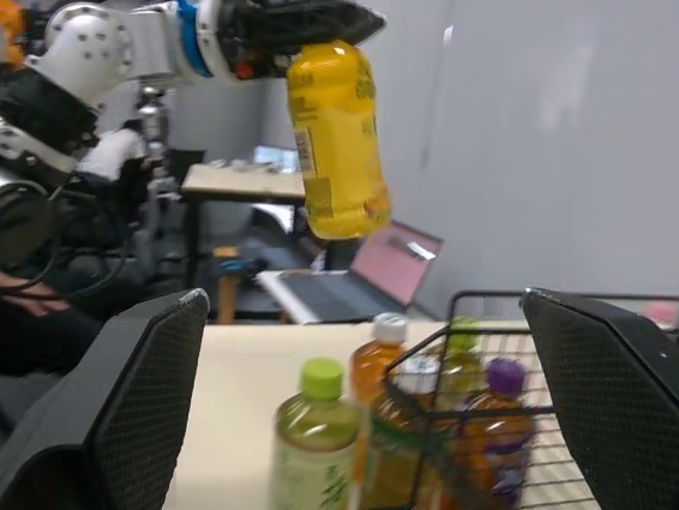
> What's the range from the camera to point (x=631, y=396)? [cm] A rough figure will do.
Around 7 centimeters.
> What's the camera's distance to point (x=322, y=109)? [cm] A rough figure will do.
Around 29 centimeters.
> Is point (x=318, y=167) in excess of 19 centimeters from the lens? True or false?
True.
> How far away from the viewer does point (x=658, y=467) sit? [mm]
Around 65 millimeters.
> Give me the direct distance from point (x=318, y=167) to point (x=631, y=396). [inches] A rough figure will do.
Around 10 inches.
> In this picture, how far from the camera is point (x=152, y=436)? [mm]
Around 71 millimeters.
